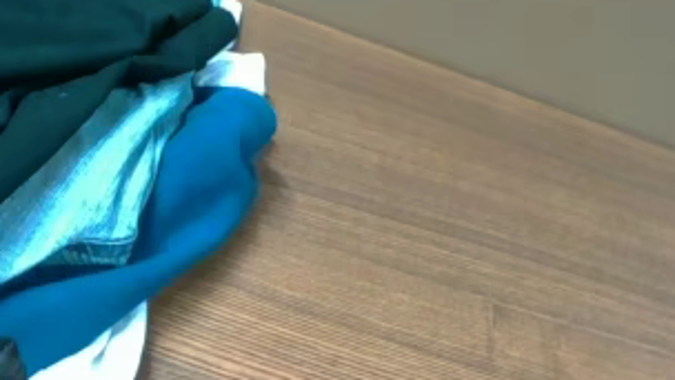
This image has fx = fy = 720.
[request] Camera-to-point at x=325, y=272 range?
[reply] Depth: 37.2 centimeters.
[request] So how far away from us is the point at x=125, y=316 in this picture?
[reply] Close to 29.3 centimeters.
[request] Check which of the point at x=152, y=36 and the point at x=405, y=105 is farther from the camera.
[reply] The point at x=405, y=105 is the farther one.
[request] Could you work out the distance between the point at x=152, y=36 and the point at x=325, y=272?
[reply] It comes to 15.7 centimeters.
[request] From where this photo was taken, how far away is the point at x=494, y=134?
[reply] Somewhere near 54.9 centimeters.
